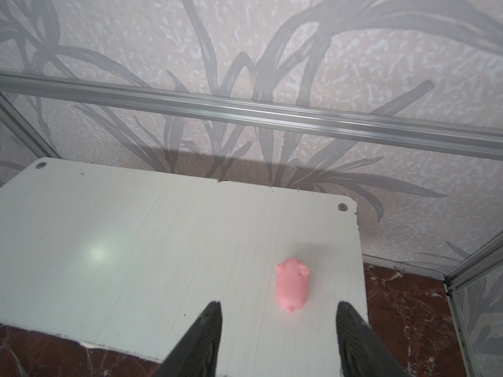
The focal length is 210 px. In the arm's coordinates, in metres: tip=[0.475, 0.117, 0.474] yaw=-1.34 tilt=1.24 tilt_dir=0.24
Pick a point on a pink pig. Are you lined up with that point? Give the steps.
Pink pig: pixel (293, 272)
Spot straight below the gripper: (281, 358)
Gap right in the picture ≈ 0.012 m
Gap up in the picture ≈ 0.057 m
Picture right, in the arm's axes = (cos(yaw), sin(yaw)) = (cos(-1.34), sin(-1.34)) = (0.229, -0.973)
Picture up, in the arm's axes = (-sin(yaw), cos(yaw)) = (0.973, 0.229)
Move = gap right * picture right + gap up * picture up = 0.012 * (0.229, -0.973) + 0.057 * (0.973, 0.229) = (0.058, 0.001) m
Goal = tip + move = (0.475, 0.117) + (0.058, 0.001) = (0.533, 0.118) m
Length of the move = sqrt(0.058^2 + 0.001^2) = 0.058 m
Lined up (within 0.02 m)? 0.058 >= 0.02, so no
